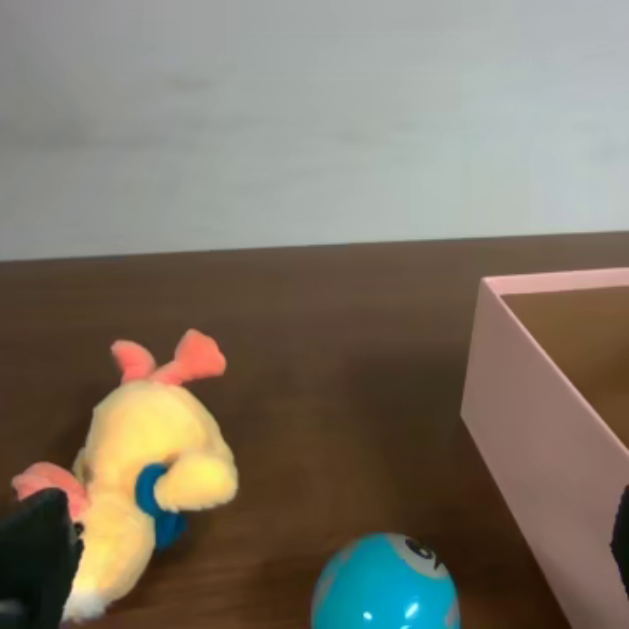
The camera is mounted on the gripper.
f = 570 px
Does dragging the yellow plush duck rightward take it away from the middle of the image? no
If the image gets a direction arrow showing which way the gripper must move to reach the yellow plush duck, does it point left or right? left
